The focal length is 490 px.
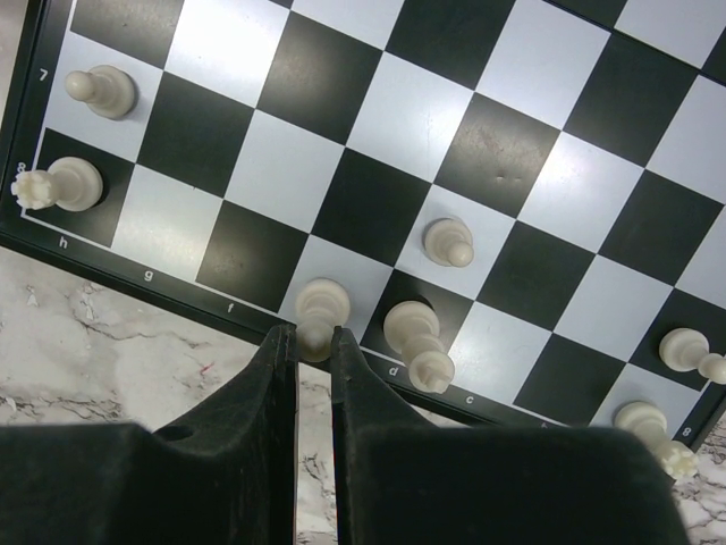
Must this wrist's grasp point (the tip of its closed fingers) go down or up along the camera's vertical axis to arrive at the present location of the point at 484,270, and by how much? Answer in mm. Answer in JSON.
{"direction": "up", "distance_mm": 20}

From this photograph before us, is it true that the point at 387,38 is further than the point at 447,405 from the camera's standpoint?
No

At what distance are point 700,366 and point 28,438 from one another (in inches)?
7.69

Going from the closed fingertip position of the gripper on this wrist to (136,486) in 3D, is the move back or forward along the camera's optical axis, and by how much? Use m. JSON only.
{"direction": "back", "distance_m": 0.111}

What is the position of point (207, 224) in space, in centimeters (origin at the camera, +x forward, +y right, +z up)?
(16.7, -5.4, 1.7)

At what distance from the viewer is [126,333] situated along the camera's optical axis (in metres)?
0.194

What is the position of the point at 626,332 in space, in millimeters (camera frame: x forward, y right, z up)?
(184, 95, -22)

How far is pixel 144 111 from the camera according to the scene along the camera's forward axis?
0.157 metres

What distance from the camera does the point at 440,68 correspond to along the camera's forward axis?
0.157 metres

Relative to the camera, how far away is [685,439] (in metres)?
0.197

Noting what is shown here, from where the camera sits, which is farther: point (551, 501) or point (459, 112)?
point (459, 112)

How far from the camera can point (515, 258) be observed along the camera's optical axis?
175 millimetres

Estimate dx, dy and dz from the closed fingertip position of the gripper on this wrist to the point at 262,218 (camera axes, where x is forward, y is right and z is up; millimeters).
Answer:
(19, -20, 38)

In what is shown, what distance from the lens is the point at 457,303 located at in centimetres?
17.8

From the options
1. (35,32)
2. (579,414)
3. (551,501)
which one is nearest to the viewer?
(551,501)

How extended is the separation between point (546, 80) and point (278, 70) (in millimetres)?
85

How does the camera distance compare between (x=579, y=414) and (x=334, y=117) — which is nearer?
(x=334, y=117)

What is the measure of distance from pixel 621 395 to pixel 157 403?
0.606 feet

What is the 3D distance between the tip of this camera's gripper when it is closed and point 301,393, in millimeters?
64

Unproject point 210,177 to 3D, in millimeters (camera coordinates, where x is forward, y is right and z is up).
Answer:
(163, -51, 32)

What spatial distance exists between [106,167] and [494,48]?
0.132 metres

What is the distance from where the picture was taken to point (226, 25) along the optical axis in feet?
0.496

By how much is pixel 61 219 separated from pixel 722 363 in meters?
0.225

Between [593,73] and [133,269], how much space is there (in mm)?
167

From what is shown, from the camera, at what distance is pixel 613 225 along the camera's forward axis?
0.568 ft

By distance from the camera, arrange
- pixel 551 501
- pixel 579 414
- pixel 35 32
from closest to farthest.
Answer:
pixel 551 501 → pixel 35 32 → pixel 579 414

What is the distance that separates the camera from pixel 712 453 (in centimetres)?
21.8
